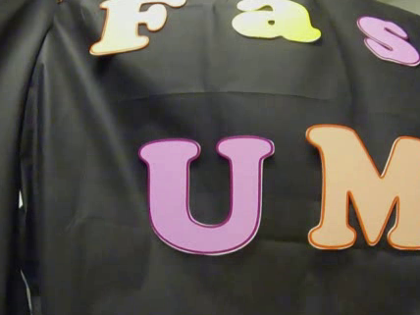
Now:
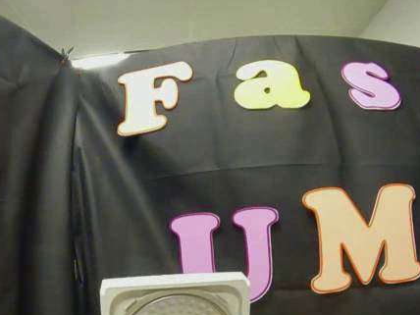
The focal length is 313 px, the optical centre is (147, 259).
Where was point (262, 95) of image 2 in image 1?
[265, 26]
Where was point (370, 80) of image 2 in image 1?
[388, 36]
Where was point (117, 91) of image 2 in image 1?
[97, 15]
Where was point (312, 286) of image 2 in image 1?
[309, 238]
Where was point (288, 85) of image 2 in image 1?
[297, 21]
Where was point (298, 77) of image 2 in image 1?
[308, 16]
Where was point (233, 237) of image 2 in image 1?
[215, 170]
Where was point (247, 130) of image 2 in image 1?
[244, 56]
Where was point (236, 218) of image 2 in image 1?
[221, 147]
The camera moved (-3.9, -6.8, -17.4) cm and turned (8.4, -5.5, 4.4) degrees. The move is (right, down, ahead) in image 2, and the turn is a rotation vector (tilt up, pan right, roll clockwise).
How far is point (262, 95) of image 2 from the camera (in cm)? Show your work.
Match in image 1: (265, 26)
Lens distortion: too large to triangulate
Depth ≈ 80.1 cm
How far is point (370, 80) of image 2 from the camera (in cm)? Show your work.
Match in image 1: (388, 36)
Lens distortion: too large to triangulate
Depth ≈ 64.6 cm
